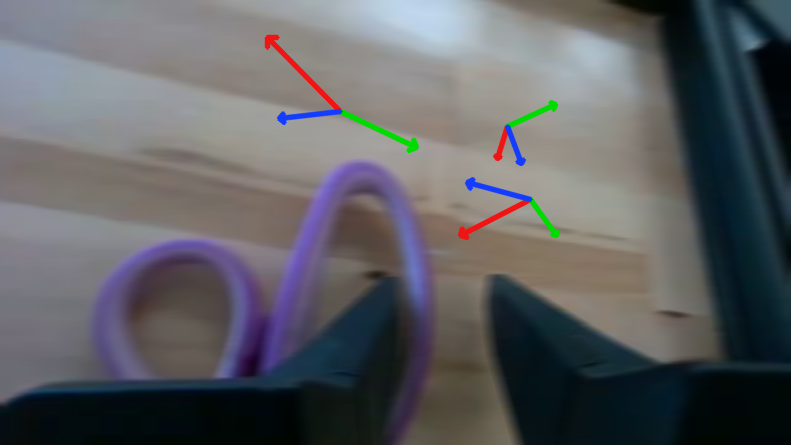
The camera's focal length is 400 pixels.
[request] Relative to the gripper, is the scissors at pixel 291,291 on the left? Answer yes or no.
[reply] Yes.
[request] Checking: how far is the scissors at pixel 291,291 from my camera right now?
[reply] ~0.097 metres.
